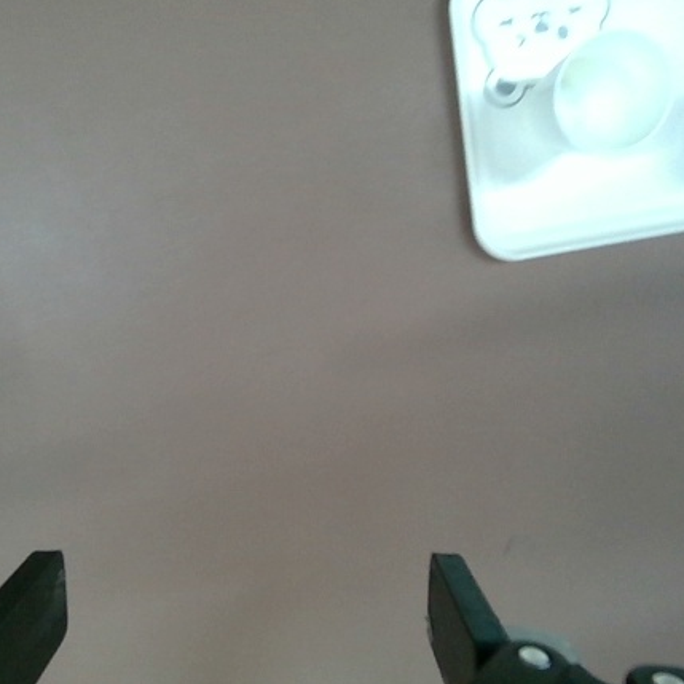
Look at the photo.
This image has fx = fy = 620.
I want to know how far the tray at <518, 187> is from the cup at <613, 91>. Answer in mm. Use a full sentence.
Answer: The distance separating the tray at <518, 187> and the cup at <613, 91> is roughly 99 mm.
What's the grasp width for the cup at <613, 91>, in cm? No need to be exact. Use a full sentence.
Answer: A gripper closing on the cup at <613, 91> needs an opening of about 9 cm.
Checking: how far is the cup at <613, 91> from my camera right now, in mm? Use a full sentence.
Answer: From the lens, the cup at <613, 91> is about 471 mm away.
